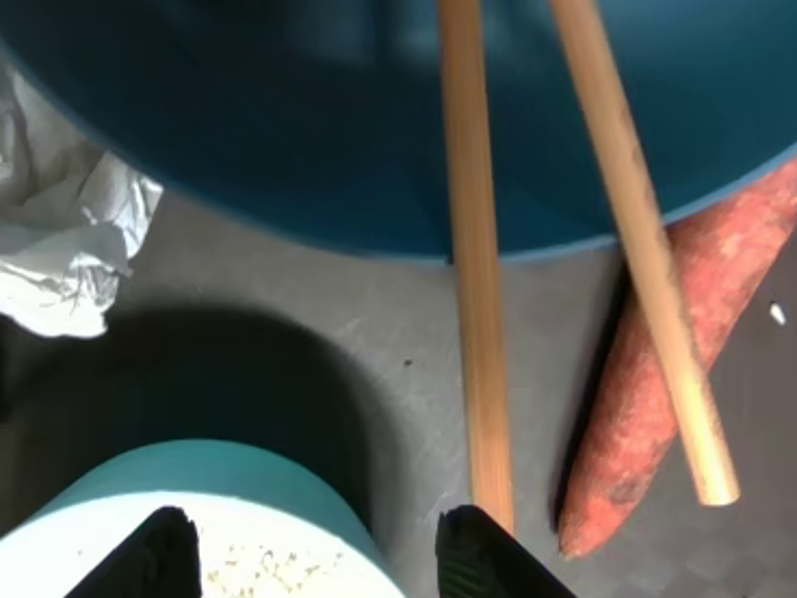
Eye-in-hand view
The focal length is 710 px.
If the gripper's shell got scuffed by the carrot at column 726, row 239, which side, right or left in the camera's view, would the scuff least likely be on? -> left
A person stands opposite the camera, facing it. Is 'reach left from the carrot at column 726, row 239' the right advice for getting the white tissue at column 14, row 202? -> no
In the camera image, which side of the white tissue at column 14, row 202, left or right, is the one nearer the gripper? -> right
